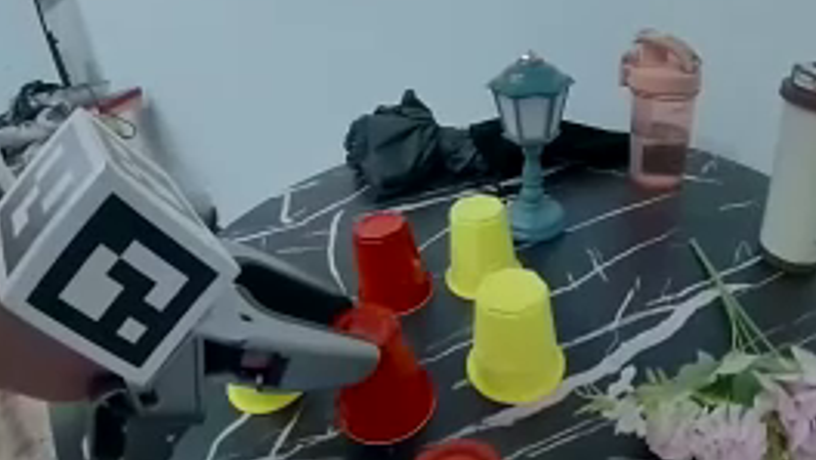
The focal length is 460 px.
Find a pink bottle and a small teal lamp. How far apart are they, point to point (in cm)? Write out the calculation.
Pink bottle: at (666, 75), depth ≈ 49.4 cm
Small teal lamp: at (527, 91), depth ≈ 41.0 cm
Difference across the image ≈ 18.0 cm
Depth difference = 49.4 − 41.0 = 8.4 cm
Straight-line distance = √(difference across the image² + depth difference²) = √(18.0² + 8.4²) = 19.9 cm
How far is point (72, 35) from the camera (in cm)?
216.3
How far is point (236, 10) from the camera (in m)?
1.16
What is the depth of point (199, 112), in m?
1.58
